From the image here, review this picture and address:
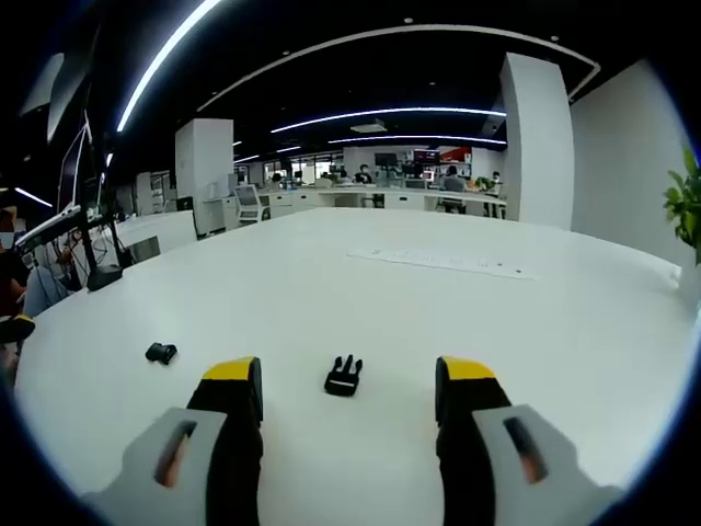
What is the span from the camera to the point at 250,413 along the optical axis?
0.220 feet

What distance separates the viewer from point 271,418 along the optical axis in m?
0.10

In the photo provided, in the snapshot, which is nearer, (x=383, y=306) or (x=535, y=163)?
(x=383, y=306)

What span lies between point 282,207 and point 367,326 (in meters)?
2.99

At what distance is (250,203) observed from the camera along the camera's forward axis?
3040mm

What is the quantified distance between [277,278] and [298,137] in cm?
561.1

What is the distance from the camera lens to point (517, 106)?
1.53 m

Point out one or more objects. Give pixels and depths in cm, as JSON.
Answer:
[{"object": "tabletop", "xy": [460, 307], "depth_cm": 20.7}]

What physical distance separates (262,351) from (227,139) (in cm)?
542.9

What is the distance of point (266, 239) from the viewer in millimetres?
493

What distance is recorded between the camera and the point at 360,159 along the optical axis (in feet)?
16.64

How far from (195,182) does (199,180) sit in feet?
0.35

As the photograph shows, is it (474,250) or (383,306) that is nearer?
(383,306)

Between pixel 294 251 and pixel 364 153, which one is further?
pixel 364 153

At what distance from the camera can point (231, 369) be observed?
8.5 centimetres

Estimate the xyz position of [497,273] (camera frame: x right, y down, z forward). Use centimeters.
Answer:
(20.6, 1.5, 27.6)

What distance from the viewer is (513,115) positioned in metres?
1.72

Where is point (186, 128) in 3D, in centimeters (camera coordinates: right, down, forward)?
(-349.5, -286.5, 341.6)
